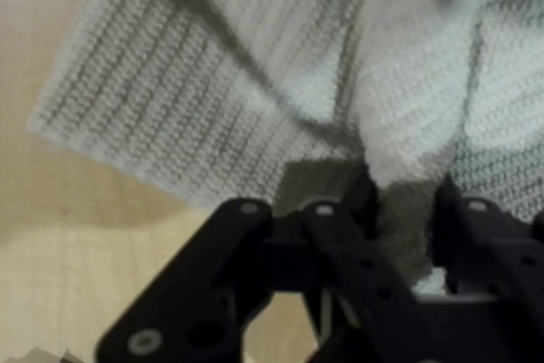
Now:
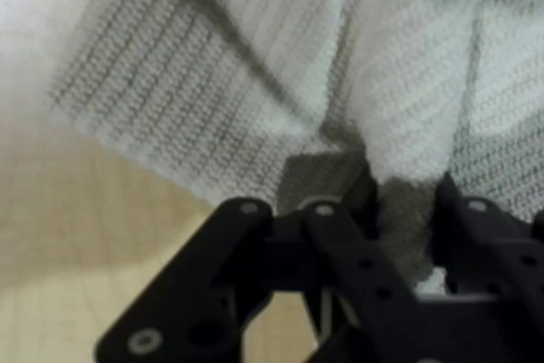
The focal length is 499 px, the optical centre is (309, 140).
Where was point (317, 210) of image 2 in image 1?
on the gripper
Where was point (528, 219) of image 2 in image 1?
moved
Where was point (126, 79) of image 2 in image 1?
moved
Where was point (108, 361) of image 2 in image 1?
on the gripper
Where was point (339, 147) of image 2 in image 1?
moved
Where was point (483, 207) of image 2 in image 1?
on the gripper
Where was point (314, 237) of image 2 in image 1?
on the gripper
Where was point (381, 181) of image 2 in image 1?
moved
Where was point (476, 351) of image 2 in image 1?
on the gripper
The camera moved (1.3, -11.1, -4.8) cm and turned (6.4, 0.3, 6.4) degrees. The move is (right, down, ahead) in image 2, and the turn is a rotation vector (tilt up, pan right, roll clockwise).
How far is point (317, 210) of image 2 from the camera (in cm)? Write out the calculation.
In image 1: it moves with the camera, so can't triangulate
Depth ≈ 12.3 cm
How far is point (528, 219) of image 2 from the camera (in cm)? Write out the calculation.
In image 1: it moved, so can't triangulate
Depth ≈ 16.8 cm
